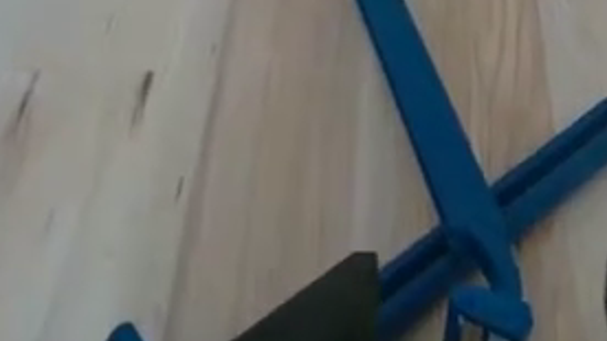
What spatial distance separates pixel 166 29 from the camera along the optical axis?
0.188 meters

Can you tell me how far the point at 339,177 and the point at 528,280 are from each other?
1.82 inches

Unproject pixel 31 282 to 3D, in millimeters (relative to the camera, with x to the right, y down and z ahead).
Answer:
(-52, 22, 153)

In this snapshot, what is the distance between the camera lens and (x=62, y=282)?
15.2 cm

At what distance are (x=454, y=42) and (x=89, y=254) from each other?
0.096 meters

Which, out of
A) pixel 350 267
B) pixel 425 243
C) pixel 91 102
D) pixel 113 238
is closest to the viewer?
pixel 350 267

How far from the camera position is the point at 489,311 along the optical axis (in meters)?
0.101

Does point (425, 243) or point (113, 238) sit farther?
point (113, 238)

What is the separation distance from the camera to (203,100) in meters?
0.174

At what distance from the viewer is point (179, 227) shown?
0.155 m

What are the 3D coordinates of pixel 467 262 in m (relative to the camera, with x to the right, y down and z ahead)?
(0.031, 0.017, 0.131)

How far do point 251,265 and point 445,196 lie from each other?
4.2 cm

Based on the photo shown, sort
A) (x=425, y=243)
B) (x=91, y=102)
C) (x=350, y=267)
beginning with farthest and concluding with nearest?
(x=91, y=102), (x=425, y=243), (x=350, y=267)

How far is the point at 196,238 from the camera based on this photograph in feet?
0.503

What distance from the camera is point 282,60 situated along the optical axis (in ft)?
0.583

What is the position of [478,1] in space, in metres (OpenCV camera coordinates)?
(0.046, -0.045, 0.181)

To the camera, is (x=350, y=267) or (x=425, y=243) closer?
(x=350, y=267)

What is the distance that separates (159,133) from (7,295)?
0.045 metres

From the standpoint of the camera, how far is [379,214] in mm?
150

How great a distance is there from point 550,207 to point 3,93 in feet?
0.426

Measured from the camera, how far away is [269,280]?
0.478ft
